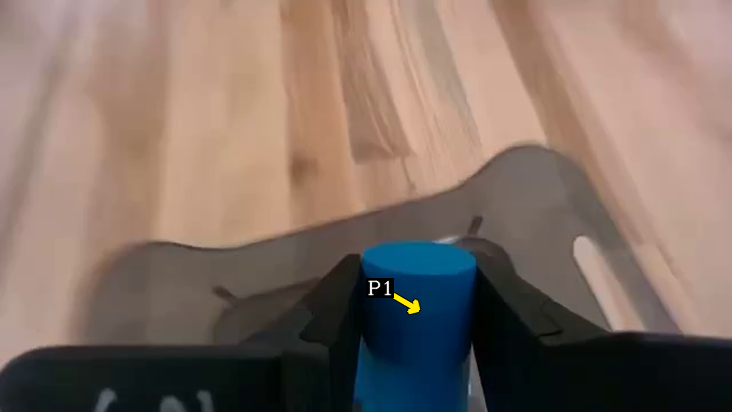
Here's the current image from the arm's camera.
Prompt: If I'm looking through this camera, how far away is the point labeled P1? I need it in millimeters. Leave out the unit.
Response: 86

